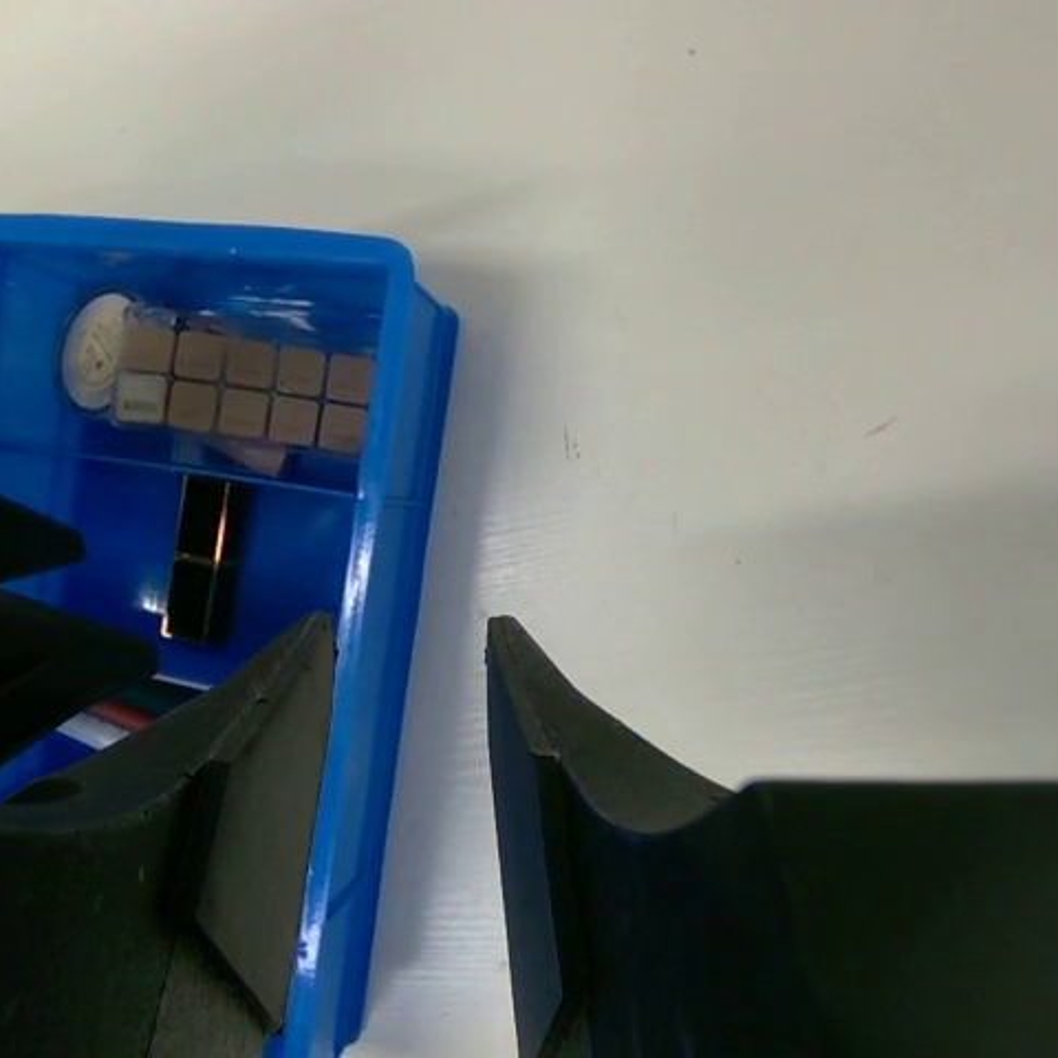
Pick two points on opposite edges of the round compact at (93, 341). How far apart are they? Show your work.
Real size ≈ 5.0 cm
Opposite edges: (82, 407), (101, 296)
Size in the image = √((101 − 82)² + (407 − 296)²) = 113 px
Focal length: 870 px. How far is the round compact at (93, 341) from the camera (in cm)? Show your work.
Depth = focal length × real size / size in the image = 870 × 5.0 / 113 = 38.5 cm
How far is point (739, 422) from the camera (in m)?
0.349
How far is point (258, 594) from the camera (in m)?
0.398
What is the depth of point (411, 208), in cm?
38.5
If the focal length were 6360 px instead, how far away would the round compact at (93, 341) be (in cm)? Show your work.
Depth = focal length × real size / size in the image = 6360 × 5.0 / 113 = 281.4 cm
